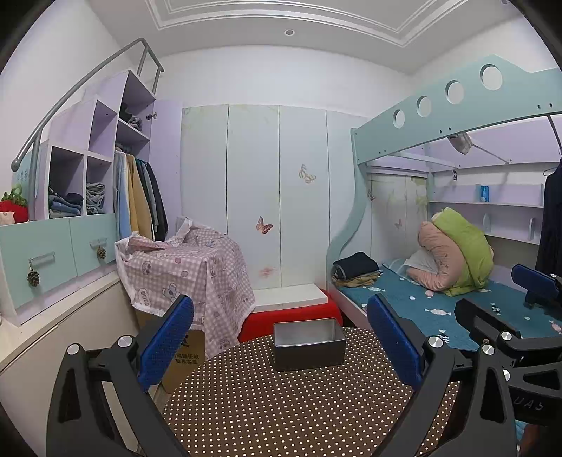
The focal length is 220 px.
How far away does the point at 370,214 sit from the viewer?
1745 millimetres

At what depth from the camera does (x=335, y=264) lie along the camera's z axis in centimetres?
158.0

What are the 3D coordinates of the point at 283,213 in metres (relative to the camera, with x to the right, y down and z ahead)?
(0.017, -0.167, 1.634)

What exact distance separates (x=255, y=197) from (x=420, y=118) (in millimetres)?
1229

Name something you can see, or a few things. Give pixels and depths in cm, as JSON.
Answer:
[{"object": "dark metal box", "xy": [309, 346], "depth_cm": 37.0}, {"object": "dotted table", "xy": [299, 404], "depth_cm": 28.6}]

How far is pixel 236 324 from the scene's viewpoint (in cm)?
110.4

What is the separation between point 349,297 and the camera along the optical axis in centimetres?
136.2

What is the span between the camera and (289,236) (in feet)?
5.456

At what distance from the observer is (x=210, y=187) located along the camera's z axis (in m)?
1.514

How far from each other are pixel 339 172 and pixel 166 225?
137.3cm

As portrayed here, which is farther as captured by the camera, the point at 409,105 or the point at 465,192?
the point at 465,192

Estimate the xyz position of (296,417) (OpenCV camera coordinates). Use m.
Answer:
(0.024, 0.289, 0.254)

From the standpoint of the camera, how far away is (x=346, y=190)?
168.8 cm

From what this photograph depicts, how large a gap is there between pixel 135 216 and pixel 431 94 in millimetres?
1653

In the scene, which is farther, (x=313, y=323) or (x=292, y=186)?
(x=292, y=186)

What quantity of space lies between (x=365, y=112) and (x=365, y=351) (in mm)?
1949

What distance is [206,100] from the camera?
141.7 cm
